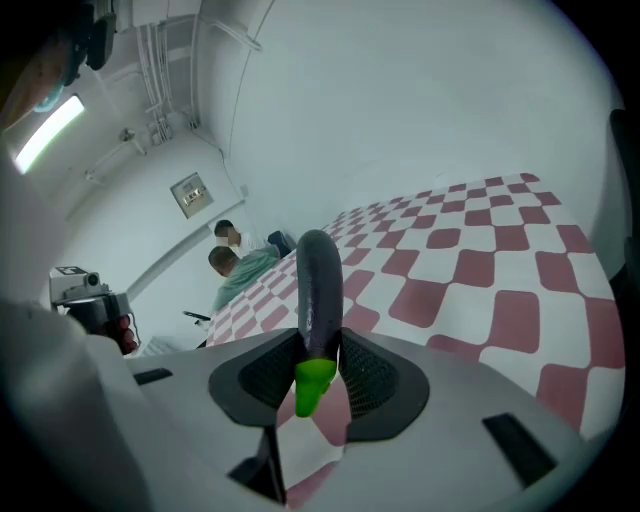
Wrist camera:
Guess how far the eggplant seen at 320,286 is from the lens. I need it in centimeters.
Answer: 10 cm
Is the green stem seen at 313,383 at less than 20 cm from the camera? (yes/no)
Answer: yes
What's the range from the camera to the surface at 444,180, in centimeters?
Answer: 47 cm
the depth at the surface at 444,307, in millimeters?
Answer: 167 mm
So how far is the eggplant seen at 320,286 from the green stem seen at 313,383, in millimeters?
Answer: 65 mm
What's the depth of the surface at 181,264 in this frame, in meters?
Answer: 1.84 m
